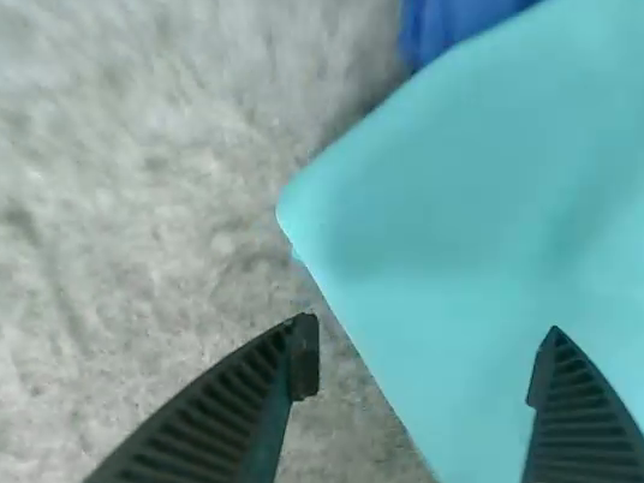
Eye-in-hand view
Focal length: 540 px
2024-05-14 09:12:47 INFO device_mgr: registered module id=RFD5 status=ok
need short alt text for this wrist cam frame Black gripper fingers over turquoise fabric
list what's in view Two ribbed black gripper fingers, a turquoise cloth-like item, a bit of something dark blue, and a mottled grey surface.
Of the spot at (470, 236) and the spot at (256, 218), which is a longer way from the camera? The spot at (256, 218).
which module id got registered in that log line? The registered module id is RFD5.
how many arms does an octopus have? An octopus has eight arms.
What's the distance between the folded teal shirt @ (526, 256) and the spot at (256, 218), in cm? Approximately 8.3 cm.
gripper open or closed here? The gripper is open, with a wide gap between its two fingers.
